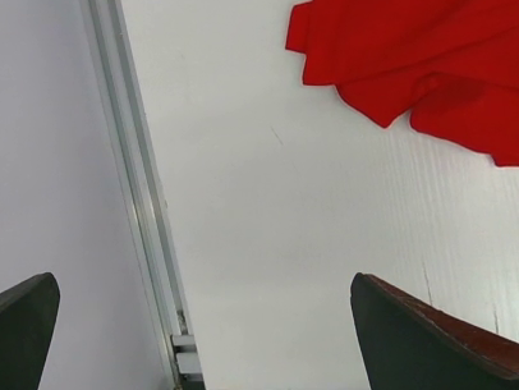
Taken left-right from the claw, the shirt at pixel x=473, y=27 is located 16 cm right.
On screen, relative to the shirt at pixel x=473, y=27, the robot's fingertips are lower.
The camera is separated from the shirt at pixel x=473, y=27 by 30 cm.
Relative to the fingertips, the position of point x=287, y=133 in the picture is higher.
